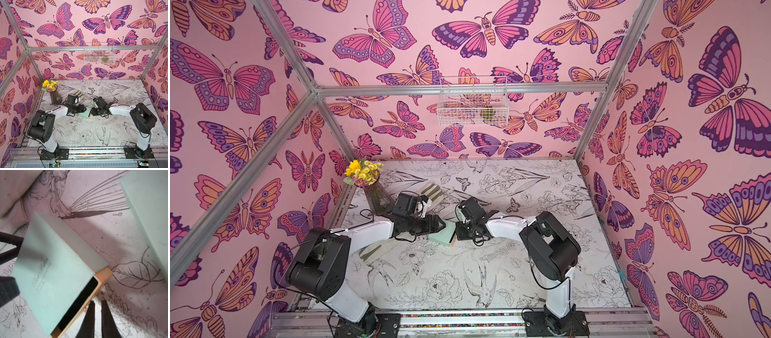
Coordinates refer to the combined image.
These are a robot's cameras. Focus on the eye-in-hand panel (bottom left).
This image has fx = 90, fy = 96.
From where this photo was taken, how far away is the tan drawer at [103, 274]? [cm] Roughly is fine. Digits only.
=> 9
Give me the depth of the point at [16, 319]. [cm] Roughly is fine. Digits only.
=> 22
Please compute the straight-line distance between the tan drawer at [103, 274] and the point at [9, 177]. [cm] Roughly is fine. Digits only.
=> 22
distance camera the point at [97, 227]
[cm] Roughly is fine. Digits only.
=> 11
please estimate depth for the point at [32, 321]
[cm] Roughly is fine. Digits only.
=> 19
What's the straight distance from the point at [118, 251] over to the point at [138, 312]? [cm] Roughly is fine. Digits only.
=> 6
